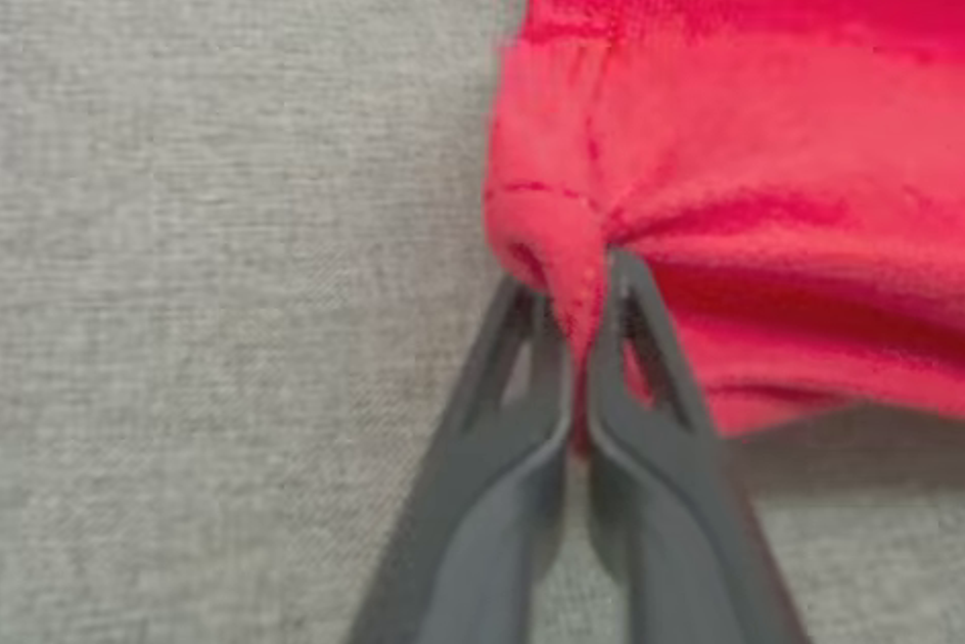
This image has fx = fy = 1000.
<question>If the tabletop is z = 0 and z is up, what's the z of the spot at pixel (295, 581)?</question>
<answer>0.0 inches</answer>
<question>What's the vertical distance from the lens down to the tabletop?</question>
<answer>4.5 inches</answer>
